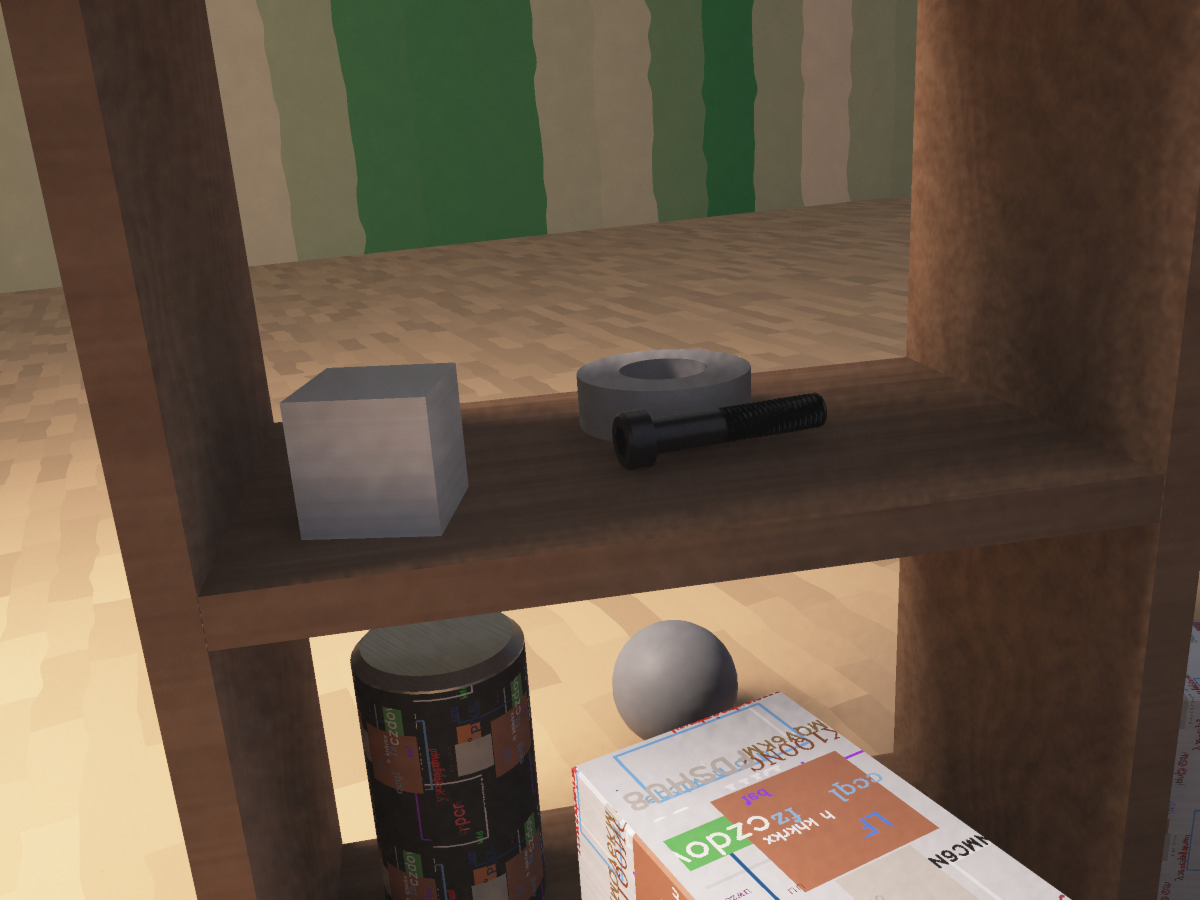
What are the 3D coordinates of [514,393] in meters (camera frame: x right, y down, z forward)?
(-0.107, -0.070, 1.287)

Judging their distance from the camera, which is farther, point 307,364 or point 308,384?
point 307,364

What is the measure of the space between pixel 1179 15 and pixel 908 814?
217 mm

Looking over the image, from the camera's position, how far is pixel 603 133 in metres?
3.04

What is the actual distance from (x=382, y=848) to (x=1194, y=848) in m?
0.32

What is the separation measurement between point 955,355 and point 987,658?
120mm

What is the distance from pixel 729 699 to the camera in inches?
20.82

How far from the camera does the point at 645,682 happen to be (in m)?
0.52

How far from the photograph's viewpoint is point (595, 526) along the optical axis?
0.28 meters

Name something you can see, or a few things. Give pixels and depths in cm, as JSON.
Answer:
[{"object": "block", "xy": [376, 451], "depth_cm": 27.8}, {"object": "can", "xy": [451, 759], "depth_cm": 37.3}]

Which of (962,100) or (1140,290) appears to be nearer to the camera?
(1140,290)

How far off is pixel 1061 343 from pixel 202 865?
0.993 ft

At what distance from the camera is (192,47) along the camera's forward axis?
0.33m

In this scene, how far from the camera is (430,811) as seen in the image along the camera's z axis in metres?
0.38

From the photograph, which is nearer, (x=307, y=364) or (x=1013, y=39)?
(x=1013, y=39)

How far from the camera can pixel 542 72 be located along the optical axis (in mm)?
2917

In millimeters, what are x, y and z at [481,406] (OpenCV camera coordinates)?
(-47, -17, 412)

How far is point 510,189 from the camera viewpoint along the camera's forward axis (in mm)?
2965
